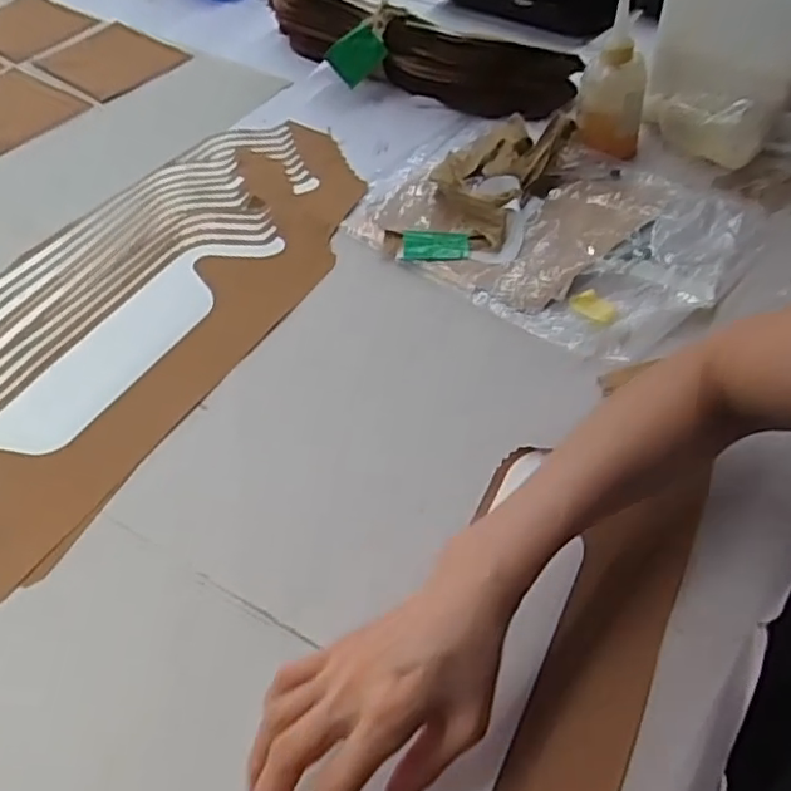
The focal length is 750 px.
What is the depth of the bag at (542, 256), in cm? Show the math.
Endpoints: (370, 187), (717, 301)
Physical size: about 35.2 cm
Size in pixels = sqrt((717 - 370)^2 + (301 - 187)^2) = 365 px
Distance = focal length * physical size / size in pixels = 750 * 35.2 / 365 = 72.3 cm
